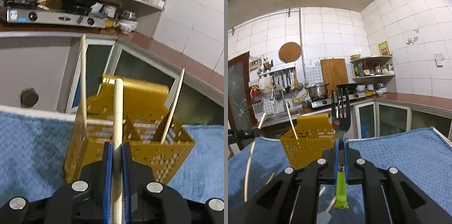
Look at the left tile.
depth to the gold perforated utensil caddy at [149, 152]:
23 centimeters.
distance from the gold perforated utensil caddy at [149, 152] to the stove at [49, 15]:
99 centimeters.
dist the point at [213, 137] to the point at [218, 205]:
55 centimeters.
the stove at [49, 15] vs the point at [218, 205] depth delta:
88 centimeters.
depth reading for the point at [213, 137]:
55 centimeters.
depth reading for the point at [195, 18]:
147 centimeters.
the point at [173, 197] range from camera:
7 centimeters.
